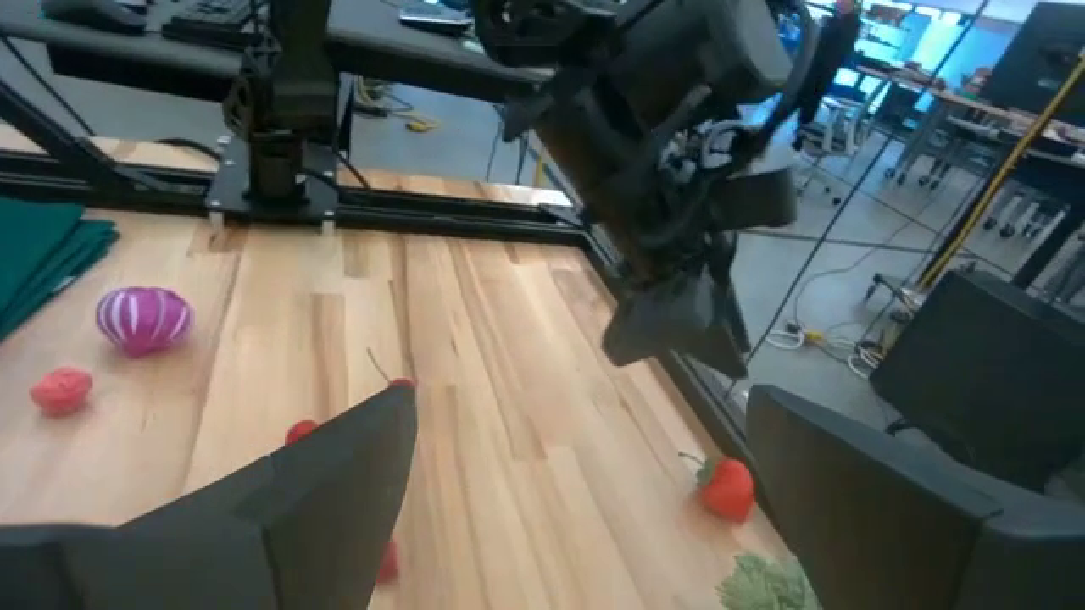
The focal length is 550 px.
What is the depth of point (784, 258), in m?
3.137
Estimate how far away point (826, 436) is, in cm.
8.2
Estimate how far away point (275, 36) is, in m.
0.484
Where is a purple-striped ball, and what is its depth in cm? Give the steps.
Pixel: (144, 316)
Edge pixels: (144, 288), (144, 354)
Size in pixels = 354 − 288 = 66 px
Physical size ≈ 4.7 cm
Depth = focal length × physical size / size in pixels = 550 × 4.7 / 66 = 39.2 cm
